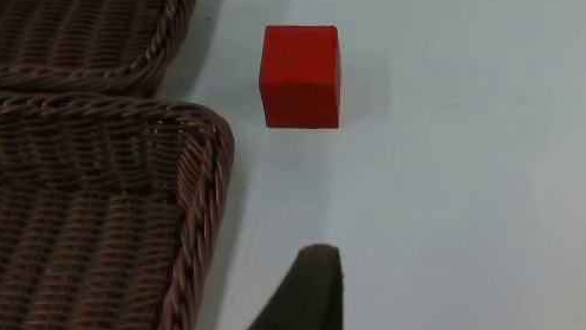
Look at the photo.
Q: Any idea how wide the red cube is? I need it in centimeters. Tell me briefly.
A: The real width of the red cube is roughly 5.0cm.
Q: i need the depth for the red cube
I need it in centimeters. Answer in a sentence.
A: Judging by eye, the red cube is 44.8cm from the camera.
